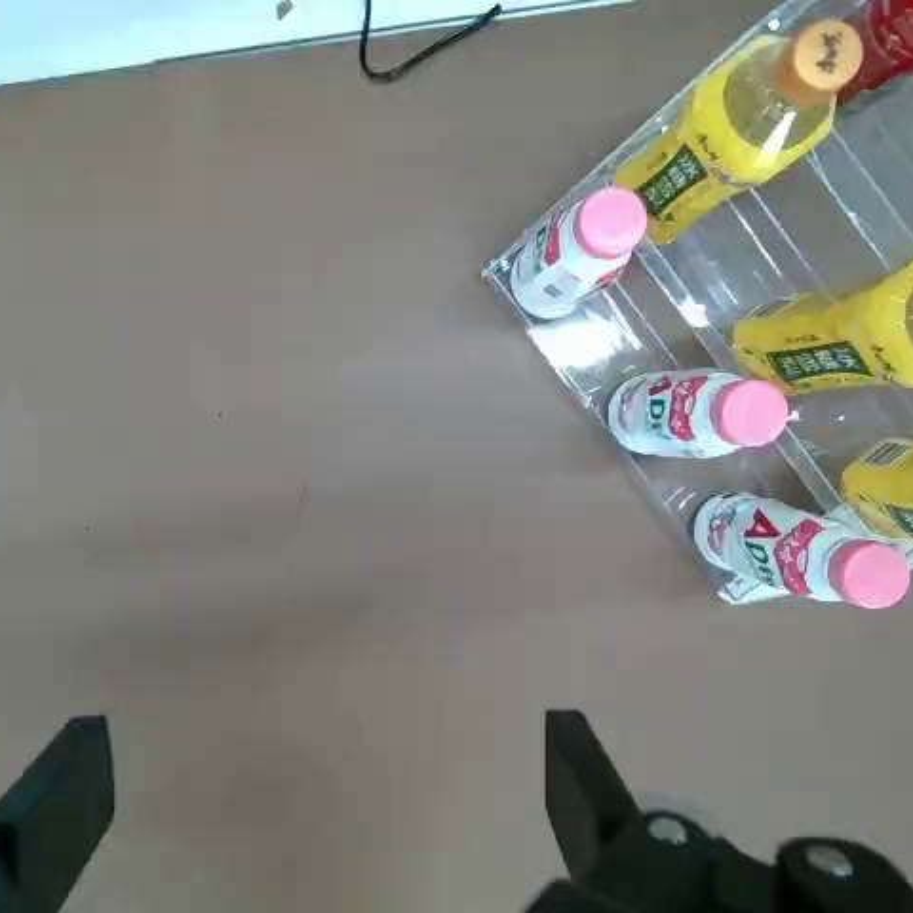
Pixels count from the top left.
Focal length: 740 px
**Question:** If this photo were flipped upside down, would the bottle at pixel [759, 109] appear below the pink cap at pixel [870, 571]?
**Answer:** yes

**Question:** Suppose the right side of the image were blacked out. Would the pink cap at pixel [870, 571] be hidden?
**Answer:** yes

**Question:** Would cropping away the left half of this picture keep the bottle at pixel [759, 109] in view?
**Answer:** yes

